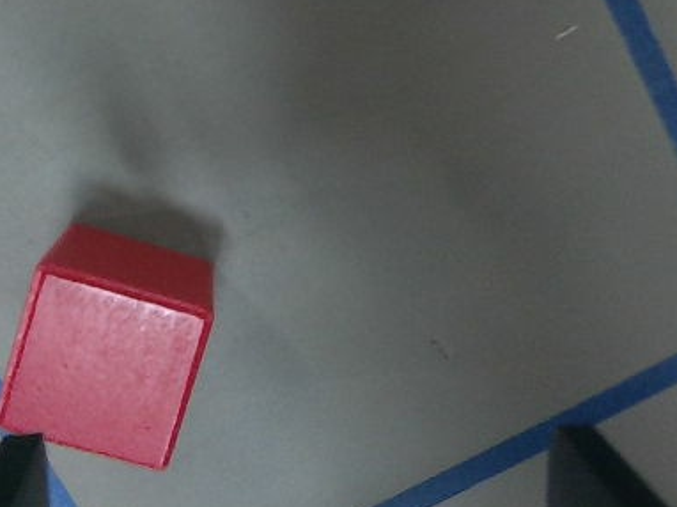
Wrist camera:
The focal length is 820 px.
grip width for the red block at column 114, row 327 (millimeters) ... 49
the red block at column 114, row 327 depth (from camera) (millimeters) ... 220
